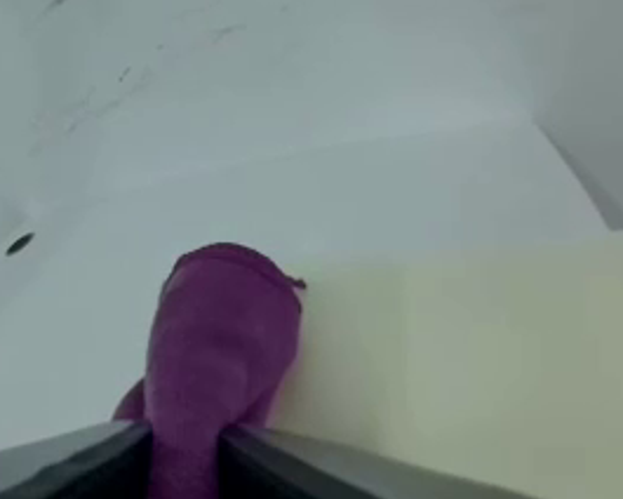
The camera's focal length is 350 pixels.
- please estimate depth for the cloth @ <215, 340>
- about 11.0 centimeters
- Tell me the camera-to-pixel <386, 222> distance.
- about 31.6 centimeters
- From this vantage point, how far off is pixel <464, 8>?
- about 32.6 centimeters
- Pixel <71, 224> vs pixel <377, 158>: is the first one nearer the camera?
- no
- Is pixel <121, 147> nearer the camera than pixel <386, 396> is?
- no
